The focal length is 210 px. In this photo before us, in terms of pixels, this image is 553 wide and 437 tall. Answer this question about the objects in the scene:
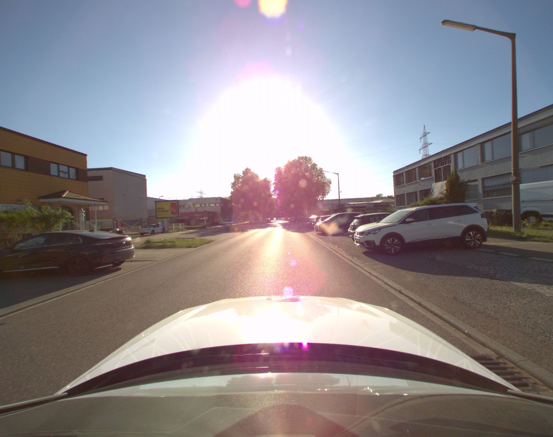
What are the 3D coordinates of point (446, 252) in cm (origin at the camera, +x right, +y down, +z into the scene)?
(572, 120, 714)

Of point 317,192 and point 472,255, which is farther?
point 317,192

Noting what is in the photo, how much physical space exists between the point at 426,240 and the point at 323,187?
5884 centimetres

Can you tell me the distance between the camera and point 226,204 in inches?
2862

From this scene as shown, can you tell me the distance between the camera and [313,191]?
65.3 metres

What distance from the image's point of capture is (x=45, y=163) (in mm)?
17813

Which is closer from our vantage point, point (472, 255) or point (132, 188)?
point (472, 255)

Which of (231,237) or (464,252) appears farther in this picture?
(231,237)

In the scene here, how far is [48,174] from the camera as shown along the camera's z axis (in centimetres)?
1801

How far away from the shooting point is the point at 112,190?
28.9 m

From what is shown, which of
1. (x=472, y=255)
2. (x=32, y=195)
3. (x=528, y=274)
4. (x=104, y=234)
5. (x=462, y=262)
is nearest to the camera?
(x=528, y=274)

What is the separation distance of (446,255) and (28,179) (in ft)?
90.8

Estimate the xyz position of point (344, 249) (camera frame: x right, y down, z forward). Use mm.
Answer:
(2933, 1433, 9401)

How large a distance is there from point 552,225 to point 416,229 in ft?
37.7

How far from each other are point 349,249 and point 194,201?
63193 millimetres

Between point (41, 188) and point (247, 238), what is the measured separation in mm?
17910

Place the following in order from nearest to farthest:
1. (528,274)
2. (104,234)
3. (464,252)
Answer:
(528,274), (464,252), (104,234)

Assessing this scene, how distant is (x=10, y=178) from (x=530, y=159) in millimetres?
38268

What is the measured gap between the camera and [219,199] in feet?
212

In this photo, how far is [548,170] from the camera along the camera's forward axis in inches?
552

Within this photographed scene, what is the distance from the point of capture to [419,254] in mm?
7276

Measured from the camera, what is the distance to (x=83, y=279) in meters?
6.38

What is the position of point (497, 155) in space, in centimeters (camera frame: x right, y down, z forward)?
(1955, -549, 1866)
